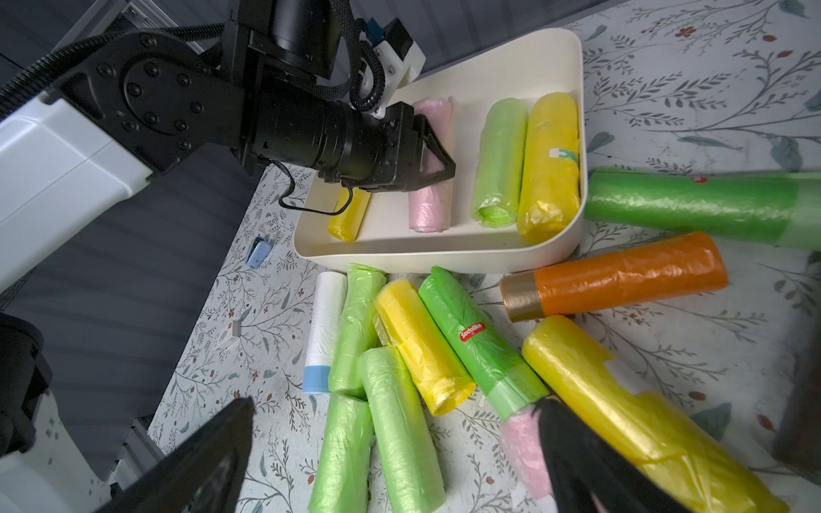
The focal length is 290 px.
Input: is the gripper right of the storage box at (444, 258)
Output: no
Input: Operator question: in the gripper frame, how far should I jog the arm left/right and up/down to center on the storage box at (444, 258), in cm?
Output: right by 4.5 cm, down by 4.6 cm
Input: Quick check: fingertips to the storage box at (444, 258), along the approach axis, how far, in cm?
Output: 19.2 cm
